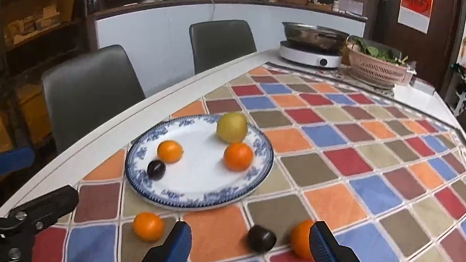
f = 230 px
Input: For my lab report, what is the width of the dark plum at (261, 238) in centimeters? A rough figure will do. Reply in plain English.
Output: Close to 3cm.
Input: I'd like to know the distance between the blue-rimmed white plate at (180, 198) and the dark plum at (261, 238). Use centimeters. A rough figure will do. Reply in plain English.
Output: Looks like 11cm.
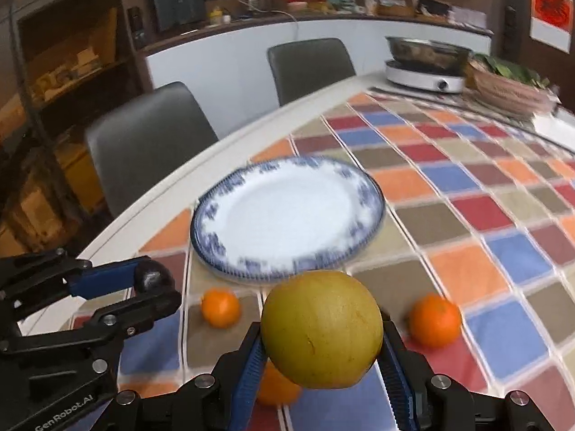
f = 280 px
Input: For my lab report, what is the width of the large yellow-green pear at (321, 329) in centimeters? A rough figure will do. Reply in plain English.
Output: Close to 4cm.
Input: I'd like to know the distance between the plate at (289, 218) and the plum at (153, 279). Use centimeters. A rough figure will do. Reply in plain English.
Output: Looks like 18cm.
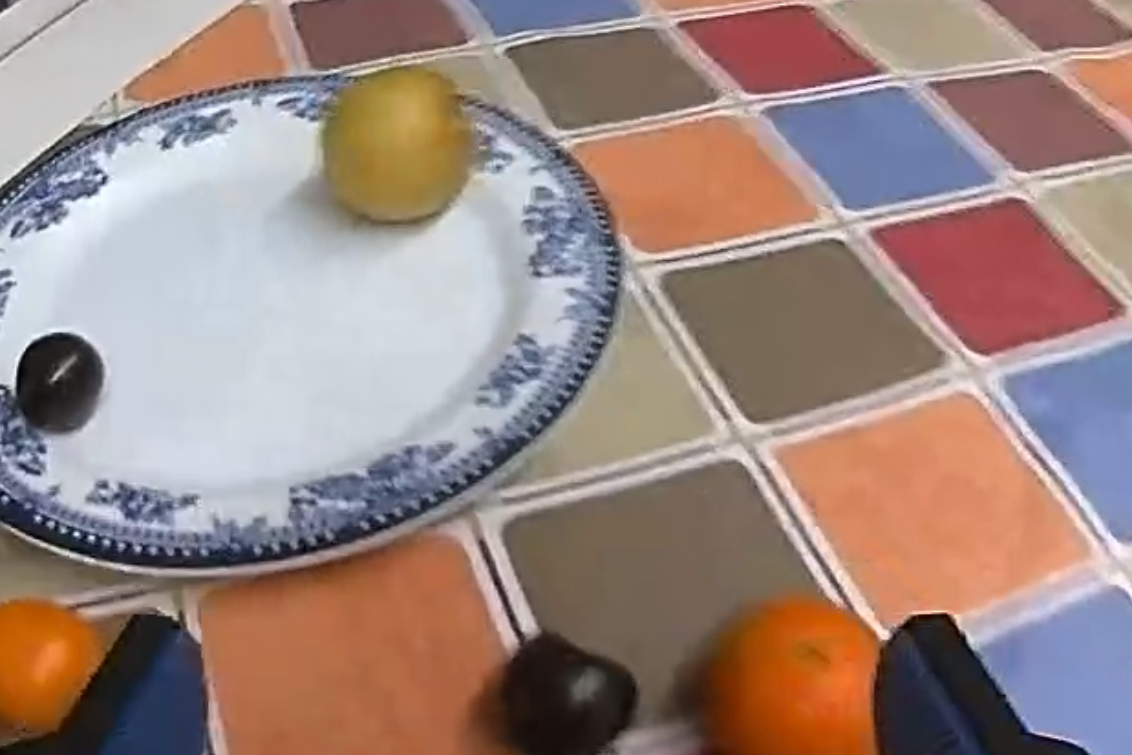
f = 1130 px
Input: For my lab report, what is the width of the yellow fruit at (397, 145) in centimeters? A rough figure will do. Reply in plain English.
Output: Close to 5cm.
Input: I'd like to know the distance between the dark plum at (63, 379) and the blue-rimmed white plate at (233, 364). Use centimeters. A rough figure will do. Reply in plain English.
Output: Looks like 5cm.
